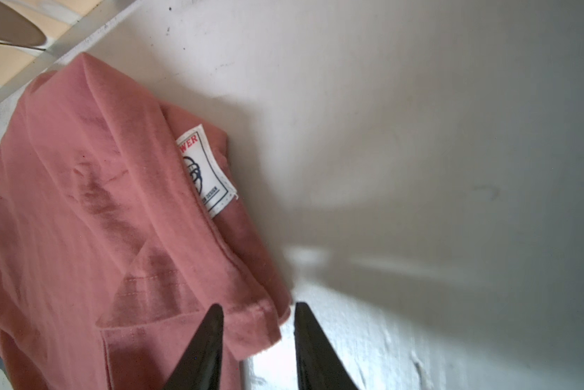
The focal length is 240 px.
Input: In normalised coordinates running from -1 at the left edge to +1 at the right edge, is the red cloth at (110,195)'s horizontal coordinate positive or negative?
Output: Negative.
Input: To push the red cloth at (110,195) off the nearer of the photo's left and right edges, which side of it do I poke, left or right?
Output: Right.
